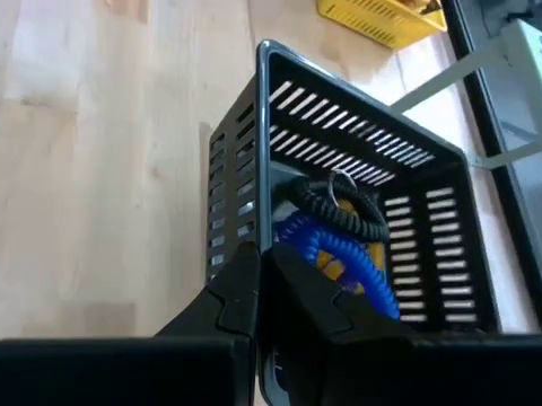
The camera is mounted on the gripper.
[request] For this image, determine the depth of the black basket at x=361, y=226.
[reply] roughly 6.7 inches
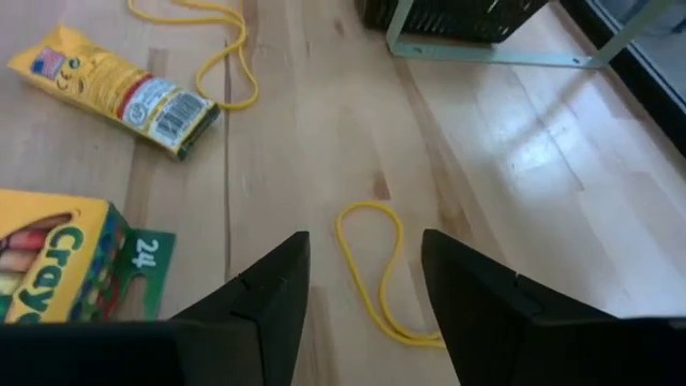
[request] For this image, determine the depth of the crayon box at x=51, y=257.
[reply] roughly 4.7 inches
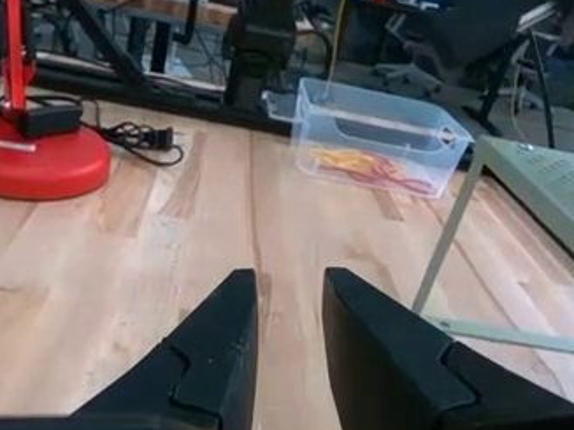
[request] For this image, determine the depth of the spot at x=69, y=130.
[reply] roughly 21.3 inches
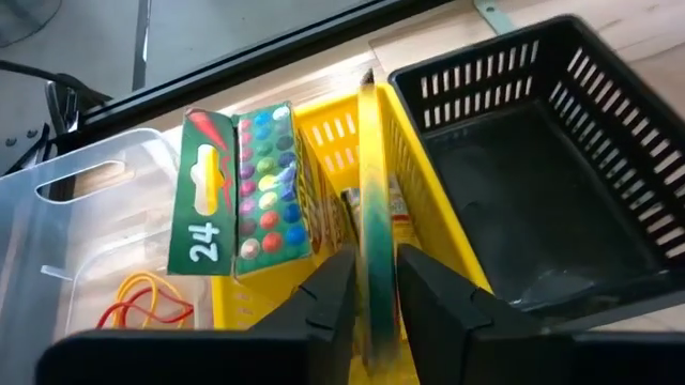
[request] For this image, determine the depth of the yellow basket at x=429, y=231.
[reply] roughly 6.9 inches
